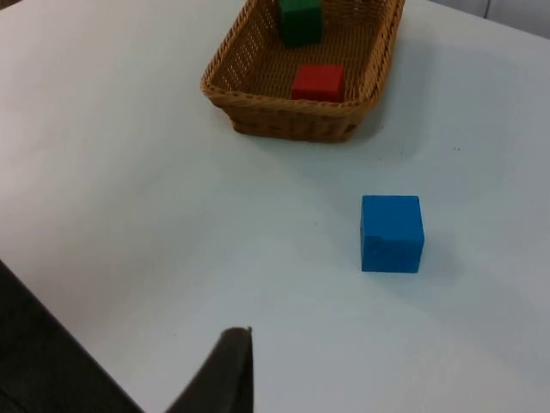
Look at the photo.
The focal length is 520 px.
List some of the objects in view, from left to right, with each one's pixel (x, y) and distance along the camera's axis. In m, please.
1. brown wicker basket: [249, 77], 0.648 m
2. green block: [300, 21], 0.667 m
3. red cube: [320, 83], 0.548 m
4. blue cube: [393, 236], 0.431 m

